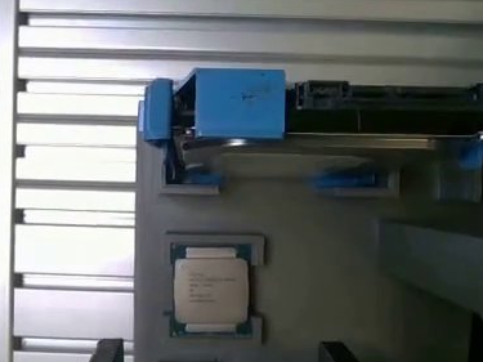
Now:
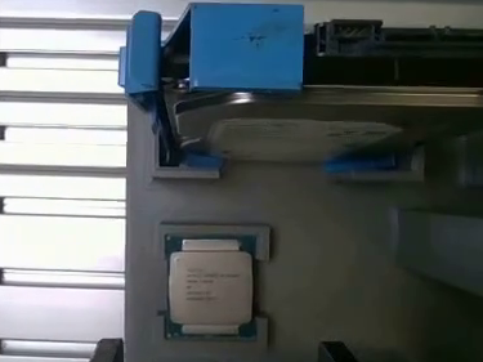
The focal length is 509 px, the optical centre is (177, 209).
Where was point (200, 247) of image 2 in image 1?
[201, 255]
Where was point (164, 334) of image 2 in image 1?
[169, 332]
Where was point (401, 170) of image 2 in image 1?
[379, 188]
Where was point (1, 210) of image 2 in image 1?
[22, 220]
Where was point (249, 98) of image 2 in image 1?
[242, 142]
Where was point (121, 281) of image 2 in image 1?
[131, 284]
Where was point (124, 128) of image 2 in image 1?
[133, 147]
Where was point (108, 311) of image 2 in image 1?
[119, 311]
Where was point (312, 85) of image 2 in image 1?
[292, 133]
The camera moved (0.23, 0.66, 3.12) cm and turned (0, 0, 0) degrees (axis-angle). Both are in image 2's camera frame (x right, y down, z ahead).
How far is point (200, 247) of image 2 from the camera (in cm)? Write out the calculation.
Match in image 1: (201, 255)
Lens distortion: small
Corrected for the turn = (201, 255) rotated by (0, 0, 0) degrees = (201, 255)
Disparity in y = 255 - 247 = 8 px, too small to triangulate
Depth by eye: about 26.0 cm
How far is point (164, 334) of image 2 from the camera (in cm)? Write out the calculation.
Match in image 1: (169, 332)
Lens distortion: small
Corrected for the turn = (169, 332) rotated by (0, 0, 0) degrees = (169, 332)
Disparity in x = 169 - 164 = 5 px, too small to triangulate
Depth by eye: about 26.6 cm
